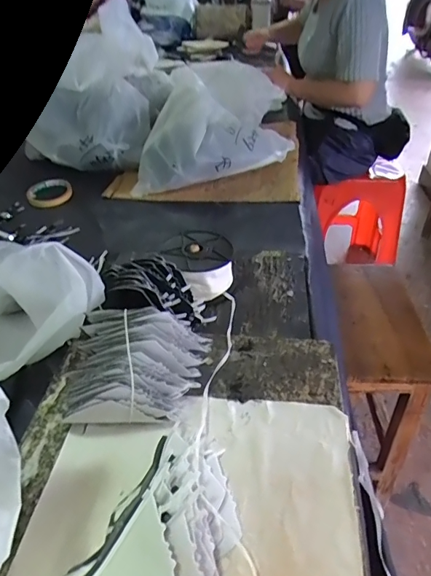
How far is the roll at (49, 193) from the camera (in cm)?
86.3
